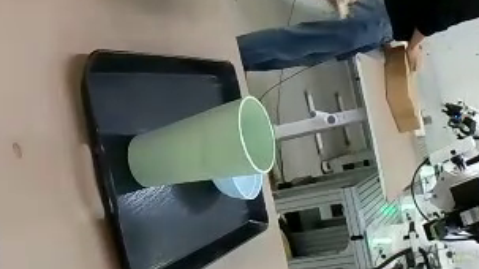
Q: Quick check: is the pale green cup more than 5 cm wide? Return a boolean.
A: True
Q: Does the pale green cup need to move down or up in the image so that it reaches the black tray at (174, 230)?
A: Down.
